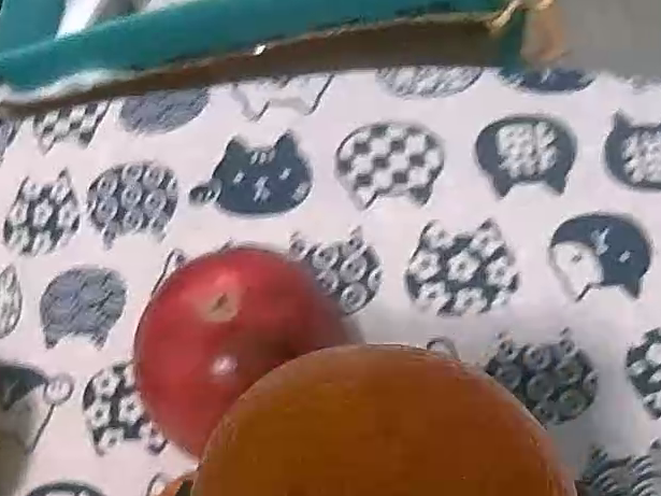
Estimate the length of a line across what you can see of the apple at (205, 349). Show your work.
True size ≈ 6.2 cm
Endpoints: (142, 397), (309, 272)
Size in the image = sqrt((309 - 142)^2 + (397 - 272)^2) = 209 px
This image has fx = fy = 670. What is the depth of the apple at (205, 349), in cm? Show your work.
Distance from the camera = focal length * true size / size in the image = 670 * 6.2 / 209 = 19.9 cm
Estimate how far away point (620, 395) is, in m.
0.22
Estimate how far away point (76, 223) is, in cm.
25.6
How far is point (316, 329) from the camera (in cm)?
18.8
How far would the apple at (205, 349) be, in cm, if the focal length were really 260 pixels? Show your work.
Distance from the camera = focal length * true size / size in the image = 260 * 6.2 / 209 = 7.7 cm
